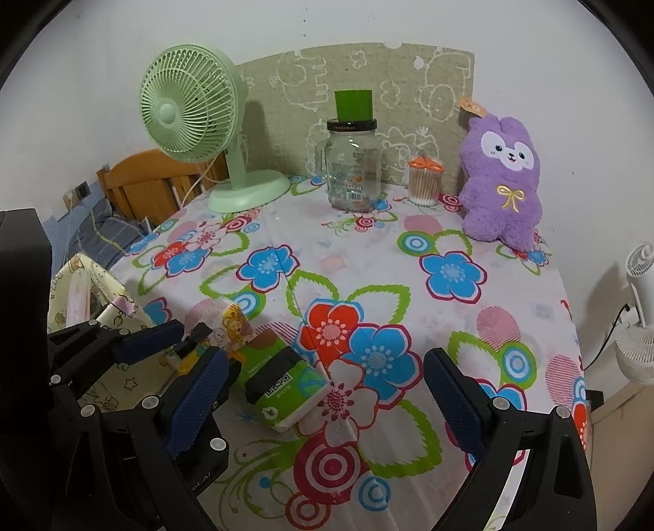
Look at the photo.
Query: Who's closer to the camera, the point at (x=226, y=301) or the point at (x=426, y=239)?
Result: the point at (x=226, y=301)
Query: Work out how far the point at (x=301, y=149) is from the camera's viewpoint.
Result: 48.3 cm
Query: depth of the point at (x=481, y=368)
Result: 17.7 cm
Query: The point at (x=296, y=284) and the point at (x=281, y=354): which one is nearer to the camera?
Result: the point at (x=281, y=354)
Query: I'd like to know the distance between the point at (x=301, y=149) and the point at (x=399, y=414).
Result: 50.7 cm
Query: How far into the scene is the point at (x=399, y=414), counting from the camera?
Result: 16.2 cm
